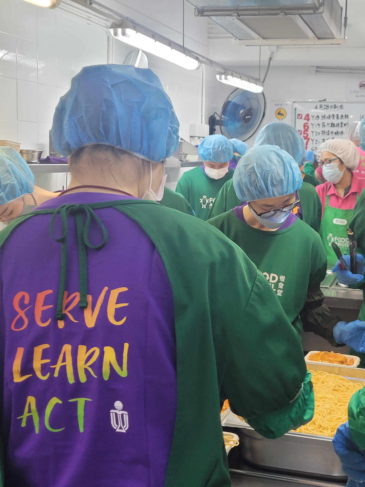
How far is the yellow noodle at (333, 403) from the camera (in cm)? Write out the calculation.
Opposite edges: (337, 375), (322, 435)
Actual size: about 24.8 cm
Size in pixels = sqrt((337 - 322)^2 + (435 - 375)^2) = 62 px
Focal length: about 560 px
Depth = focal length * actual size / size in pixels = 560 * 24.8 / 62 = 224.0 cm
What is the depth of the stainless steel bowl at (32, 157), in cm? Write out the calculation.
Opposite edges: (19, 152), (42, 153)
Actual size: about 16.2 cm
Size in pixels = sqrt((42 - 19)^2 + (153 - 152)^2) = 23 px
Depth = focal length * actual size / size in pixels = 560 * 16.2 / 23 = 394.4 cm
